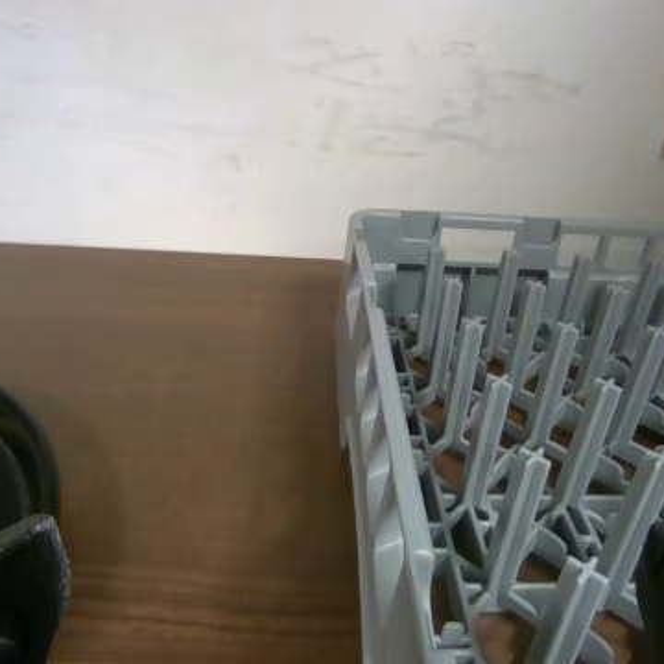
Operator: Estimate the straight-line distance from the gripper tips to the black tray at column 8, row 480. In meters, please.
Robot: About 0.296 m
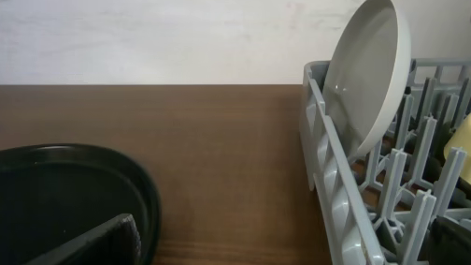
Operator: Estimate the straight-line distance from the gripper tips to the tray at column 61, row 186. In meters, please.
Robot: About 0.375 m
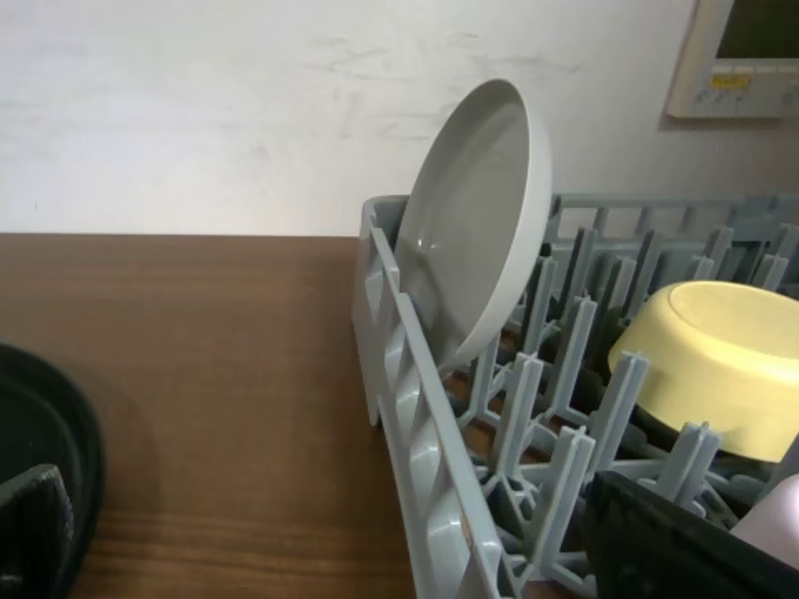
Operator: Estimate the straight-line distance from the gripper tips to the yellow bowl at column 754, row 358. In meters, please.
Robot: About 0.262 m
